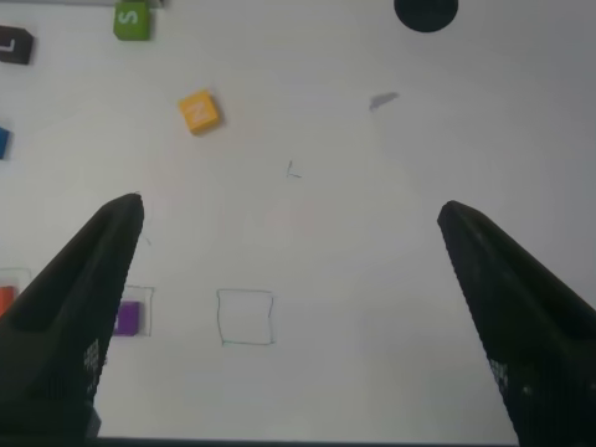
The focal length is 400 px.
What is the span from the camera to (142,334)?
0.352 metres

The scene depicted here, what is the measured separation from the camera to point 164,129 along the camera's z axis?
370 mm

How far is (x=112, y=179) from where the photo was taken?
0.363 metres

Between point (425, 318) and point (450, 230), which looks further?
point (425, 318)

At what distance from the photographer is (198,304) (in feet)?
1.170

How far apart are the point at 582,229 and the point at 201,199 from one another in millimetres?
341

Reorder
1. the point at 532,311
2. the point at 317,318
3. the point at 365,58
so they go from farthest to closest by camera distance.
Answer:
the point at 365,58
the point at 317,318
the point at 532,311

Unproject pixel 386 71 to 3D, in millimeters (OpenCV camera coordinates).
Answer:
(81, -141, 385)

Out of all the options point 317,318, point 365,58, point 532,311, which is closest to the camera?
point 532,311

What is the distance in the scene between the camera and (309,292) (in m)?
0.363

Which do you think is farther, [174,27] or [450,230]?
[174,27]

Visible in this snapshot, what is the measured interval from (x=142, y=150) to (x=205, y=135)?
6.1 cm

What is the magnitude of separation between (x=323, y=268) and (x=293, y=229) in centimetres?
4.4

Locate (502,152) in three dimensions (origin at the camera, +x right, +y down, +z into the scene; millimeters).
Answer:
(183, -64, 383)

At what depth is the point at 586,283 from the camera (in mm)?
375

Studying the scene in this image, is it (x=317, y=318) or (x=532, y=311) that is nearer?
(x=532, y=311)

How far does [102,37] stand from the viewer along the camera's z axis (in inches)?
14.77

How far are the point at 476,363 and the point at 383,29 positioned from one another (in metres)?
0.314

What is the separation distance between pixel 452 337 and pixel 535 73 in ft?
0.826

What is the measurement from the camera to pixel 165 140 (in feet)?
1.210

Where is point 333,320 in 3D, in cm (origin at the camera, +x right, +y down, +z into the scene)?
(3.0, 8.6, 36.1)

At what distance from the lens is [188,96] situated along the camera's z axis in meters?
0.374

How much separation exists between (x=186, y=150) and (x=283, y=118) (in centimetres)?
9.5
